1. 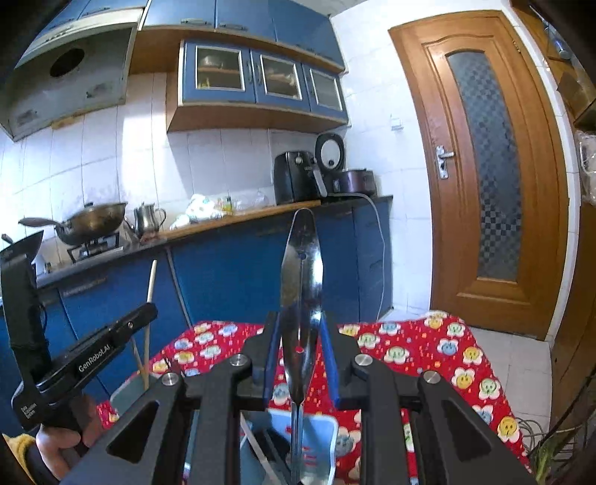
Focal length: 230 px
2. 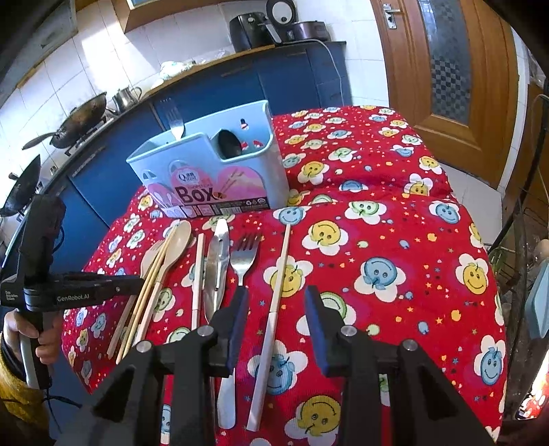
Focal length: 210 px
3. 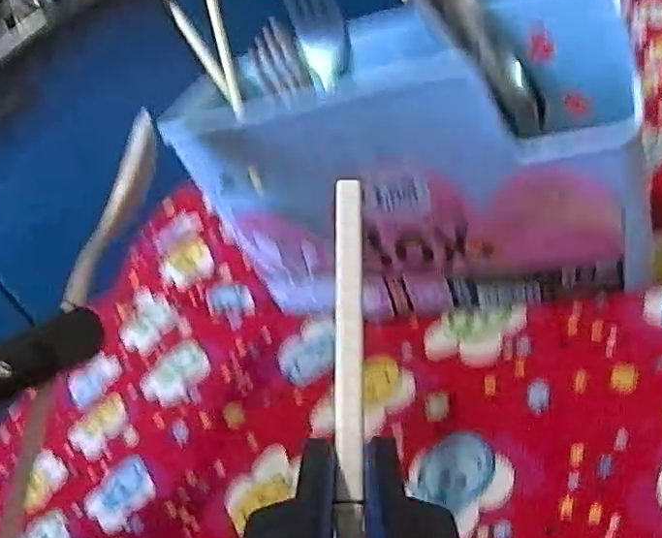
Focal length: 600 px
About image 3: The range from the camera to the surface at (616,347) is 7.6 inches.
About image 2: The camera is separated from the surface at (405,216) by 6.6 inches.
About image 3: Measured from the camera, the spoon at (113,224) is 8.0 inches away.
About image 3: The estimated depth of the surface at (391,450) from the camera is 4.5 inches.
